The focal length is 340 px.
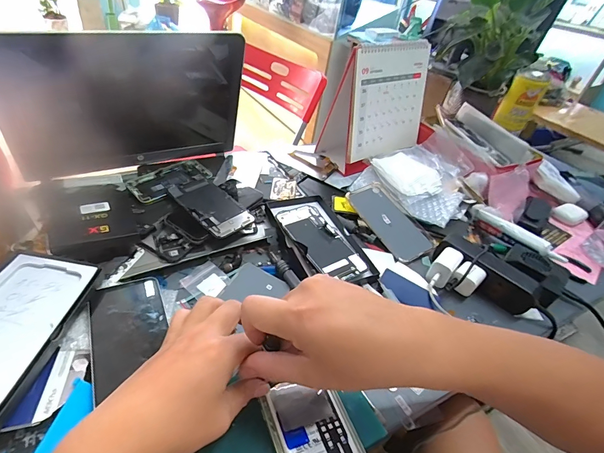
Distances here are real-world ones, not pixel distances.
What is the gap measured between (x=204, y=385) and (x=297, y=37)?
2.52 meters

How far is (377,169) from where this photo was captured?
0.65 m

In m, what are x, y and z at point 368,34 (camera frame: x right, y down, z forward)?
(0.351, -1.034, 1.877)

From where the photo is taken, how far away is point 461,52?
4.860ft

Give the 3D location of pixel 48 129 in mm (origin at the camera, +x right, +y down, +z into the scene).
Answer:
(-494, -189, 618)

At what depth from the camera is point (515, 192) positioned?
0.64 meters

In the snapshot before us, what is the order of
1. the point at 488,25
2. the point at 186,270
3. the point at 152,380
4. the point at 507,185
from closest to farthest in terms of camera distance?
the point at 152,380 < the point at 186,270 < the point at 507,185 < the point at 488,25

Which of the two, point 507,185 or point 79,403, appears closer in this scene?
point 79,403

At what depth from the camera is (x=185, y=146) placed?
627mm

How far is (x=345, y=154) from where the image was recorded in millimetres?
688

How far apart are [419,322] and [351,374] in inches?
2.48

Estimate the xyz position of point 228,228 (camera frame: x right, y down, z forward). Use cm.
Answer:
(-10.3, 0.4, 46.4)

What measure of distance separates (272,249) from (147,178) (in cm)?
24.0

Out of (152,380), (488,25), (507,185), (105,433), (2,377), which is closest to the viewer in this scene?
(105,433)

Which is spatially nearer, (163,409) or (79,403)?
(163,409)

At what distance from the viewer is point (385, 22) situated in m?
2.28

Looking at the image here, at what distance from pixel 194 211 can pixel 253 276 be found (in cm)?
12.8

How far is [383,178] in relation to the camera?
639 mm

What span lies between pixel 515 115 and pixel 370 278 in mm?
547

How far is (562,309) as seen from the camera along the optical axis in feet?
1.75

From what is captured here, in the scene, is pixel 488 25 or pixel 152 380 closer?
pixel 152 380

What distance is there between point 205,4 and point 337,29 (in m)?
1.02

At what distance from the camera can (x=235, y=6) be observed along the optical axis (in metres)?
2.36
